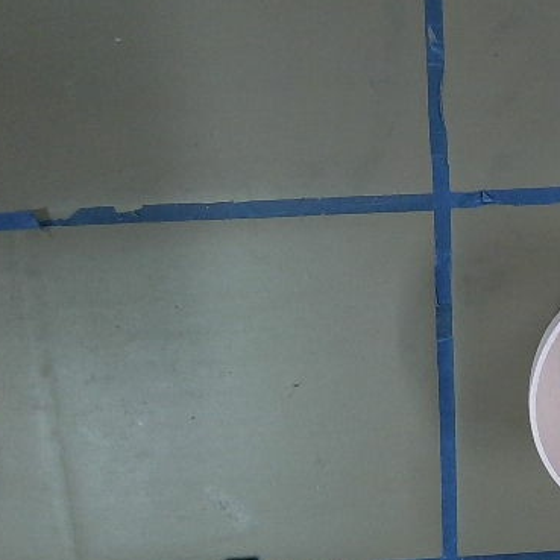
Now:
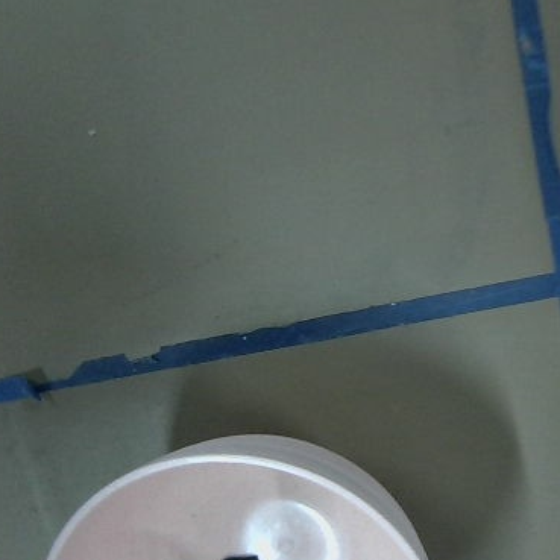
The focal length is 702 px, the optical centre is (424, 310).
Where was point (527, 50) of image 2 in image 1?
[431, 39]
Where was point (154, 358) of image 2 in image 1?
[136, 213]
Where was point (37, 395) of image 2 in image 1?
[39, 228]
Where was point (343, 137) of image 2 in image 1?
[301, 75]
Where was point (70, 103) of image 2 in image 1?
[106, 16]
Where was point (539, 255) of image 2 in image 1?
[423, 180]
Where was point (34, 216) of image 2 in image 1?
[63, 93]
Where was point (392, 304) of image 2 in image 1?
[317, 198]
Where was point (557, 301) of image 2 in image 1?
[432, 213]
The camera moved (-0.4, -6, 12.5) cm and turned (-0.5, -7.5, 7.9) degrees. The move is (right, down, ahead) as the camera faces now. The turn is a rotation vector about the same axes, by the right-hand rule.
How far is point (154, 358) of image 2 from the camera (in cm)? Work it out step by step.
In image 1: (136, 213)
Lens distortion: small
Without the rotation = (136, 213) rotated by (0.5, 7.5, -7.9) degrees = (228, 244)
Shift in y = 244 - 358 = -114 px
Pixels from centre = 244 - 310 = -66 px
Depth = (focal length · move down - pixels from centre · move ahead) / shift = (702 · (-6) - (-66) · 12.5) / (-114) = (-4212 - (-825)) / (-114) = -3387 / (-114) = 29.7 cm
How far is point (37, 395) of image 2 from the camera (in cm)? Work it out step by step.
In image 1: (39, 228)
Lens distortion: small
Without the rotation = (39, 228) rotated by (0.5, 7.5, -7.9) degrees = (143, 271)
Shift in y = 271 - 395 = -124 px
Pixels from centre = 271 - 310 = -39 px
Depth = (focal length · move down - pixels from centre · move ahead) / shift = (702 · (-6) - (-39) · 12.5) / (-124) = (-4212 - (-487.5)) / (-124) = -3724.5 / (-124) = 30.0 cm
